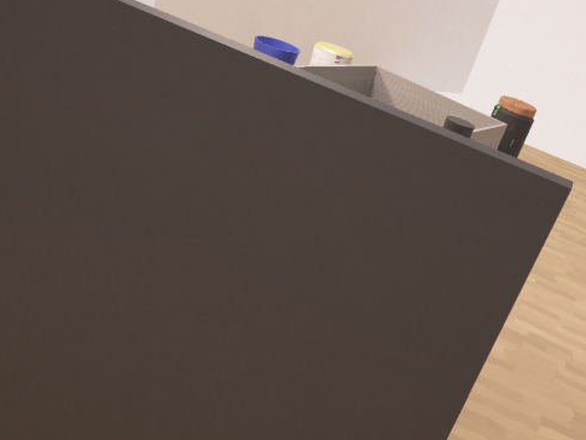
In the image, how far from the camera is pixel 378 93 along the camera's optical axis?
1273mm

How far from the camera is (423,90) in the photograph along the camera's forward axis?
4.014ft

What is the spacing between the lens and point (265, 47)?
1256 millimetres

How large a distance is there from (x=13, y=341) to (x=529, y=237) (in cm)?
46.6

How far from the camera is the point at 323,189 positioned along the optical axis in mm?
500

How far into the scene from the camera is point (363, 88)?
1.26 meters

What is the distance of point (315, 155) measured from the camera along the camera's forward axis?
49.5 cm

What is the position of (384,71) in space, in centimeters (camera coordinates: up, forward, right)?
(25.7, 125.9, 15.9)

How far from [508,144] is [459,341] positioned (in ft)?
2.89

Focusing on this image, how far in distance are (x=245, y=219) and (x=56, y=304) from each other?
0.686ft

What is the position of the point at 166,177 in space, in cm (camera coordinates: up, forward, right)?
(3.2, 54.9, -9.5)

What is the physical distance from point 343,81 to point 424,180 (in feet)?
2.48

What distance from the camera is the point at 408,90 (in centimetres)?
123.9

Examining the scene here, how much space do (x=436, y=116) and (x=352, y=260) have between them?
76.7 cm

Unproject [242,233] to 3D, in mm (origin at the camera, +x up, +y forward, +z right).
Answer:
(-10, 536, -37)

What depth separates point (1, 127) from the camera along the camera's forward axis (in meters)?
0.60

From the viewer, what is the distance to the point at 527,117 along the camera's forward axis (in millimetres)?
1286
